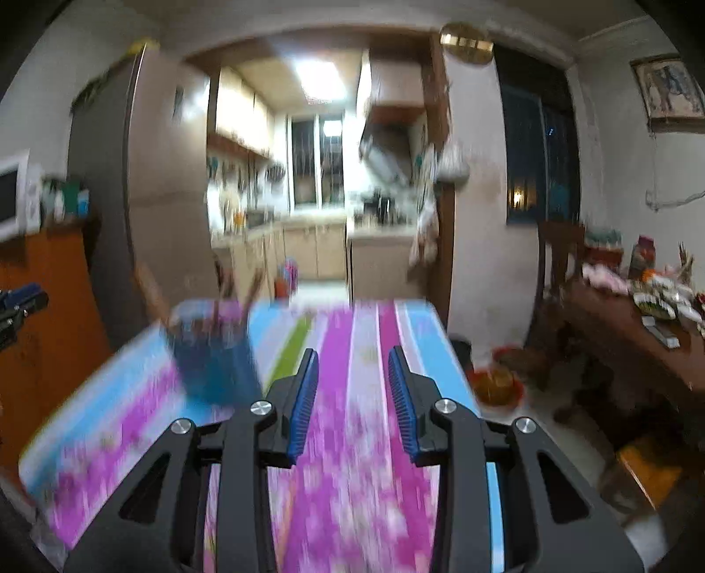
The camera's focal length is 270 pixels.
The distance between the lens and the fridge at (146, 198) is 0.76 metres.
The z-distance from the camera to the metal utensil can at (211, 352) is 0.32 metres.
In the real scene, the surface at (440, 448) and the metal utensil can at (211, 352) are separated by 0.33 metres, point to point.
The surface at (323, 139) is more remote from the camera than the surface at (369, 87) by 1.80 metres.
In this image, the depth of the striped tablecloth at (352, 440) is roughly 0.32 metres.
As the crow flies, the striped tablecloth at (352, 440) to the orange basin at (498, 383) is 1.19 metres.
